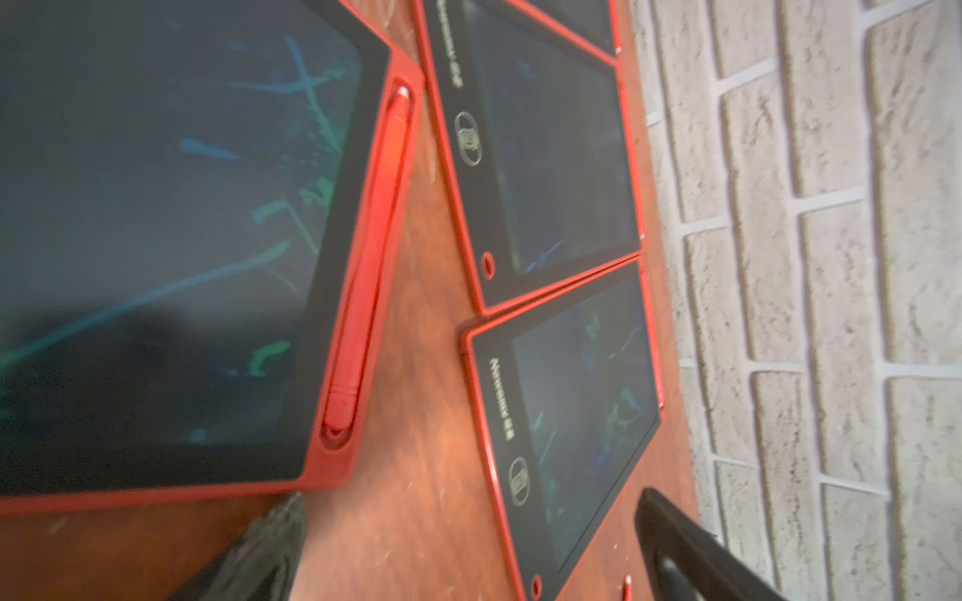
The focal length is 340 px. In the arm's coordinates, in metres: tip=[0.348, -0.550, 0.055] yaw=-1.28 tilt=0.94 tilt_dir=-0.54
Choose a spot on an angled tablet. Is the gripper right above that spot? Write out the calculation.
Angled tablet: pixel (157, 209)
Going straight down, the gripper lands at: (410, 472)
Gap right in the image ≈ -0.070 m
Gap up in the image ≈ 0.070 m
Image right, in the arm's axes = (cos(yaw), sin(yaw)) = (cos(-1.28), sin(-1.28)) = (0.287, -0.958)
Image up, in the arm's axes = (-sin(yaw), cos(yaw)) = (0.958, 0.287)
Move = gap right · image right + gap up · image up = -0.070 · (0.287, -0.958) + 0.070 · (0.958, 0.287) = (0.047, 0.087) m
New position = tip + move = (0.348, -0.550) + (0.047, 0.087) = (0.395, -0.463) m
Length of the move = √(0.047² + 0.087²) = 0.099 m
Lined up (within 0.02 m)? 0.099 ≥ 0.02, so no
